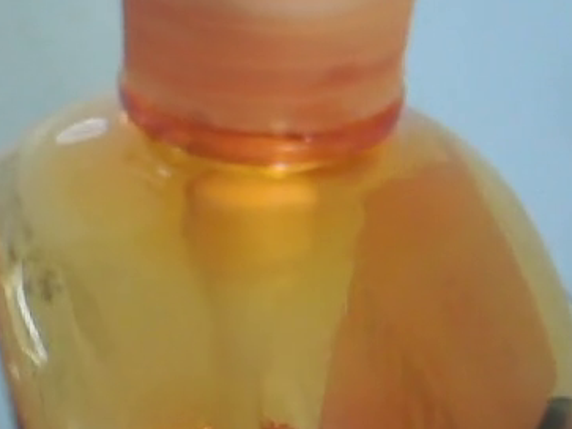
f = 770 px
Operator: What is the direct line distance between the spot at pixel [87, 51] and the spot at pixel [560, 65]?
A: 18.6 centimeters
B: 9.8 centimeters
C: 67.6 centimeters
D: 35.5 centimeters
Robot: D
Operator: Which has more distance from the camera: the spot at pixel [560, 65] or the spot at pixel [87, 51]?
A: the spot at pixel [560, 65]
B: the spot at pixel [87, 51]
Robot: B
Operator: Between the spot at pixel [546, 256] and the spot at pixel [534, 221], how far is it?
Robot: 1.9 centimeters
Operator: what is distance of the spot at pixel [542, 175] to the camera
A: 68.6 centimeters
B: 40.3 centimeters
Robot: B
